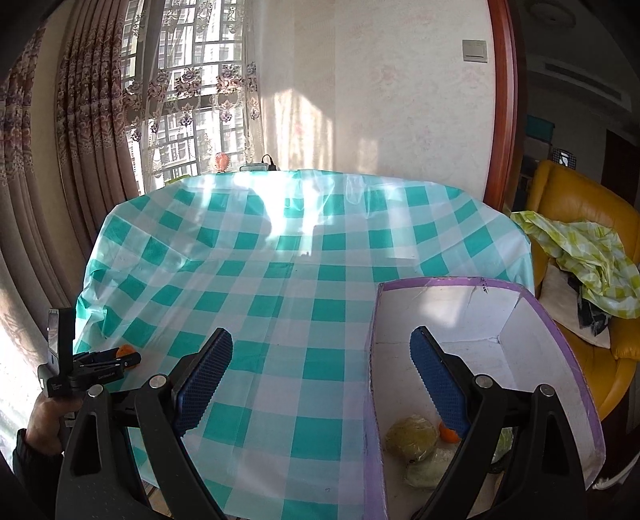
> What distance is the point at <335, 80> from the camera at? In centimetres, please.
About 96 centimetres
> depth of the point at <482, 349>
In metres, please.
About 0.32 metres
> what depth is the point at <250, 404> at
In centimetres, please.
About 27 centimetres
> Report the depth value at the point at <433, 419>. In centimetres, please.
About 24 centimetres
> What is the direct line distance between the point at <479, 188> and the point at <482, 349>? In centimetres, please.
About 58 centimetres
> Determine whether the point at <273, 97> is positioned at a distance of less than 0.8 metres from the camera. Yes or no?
No
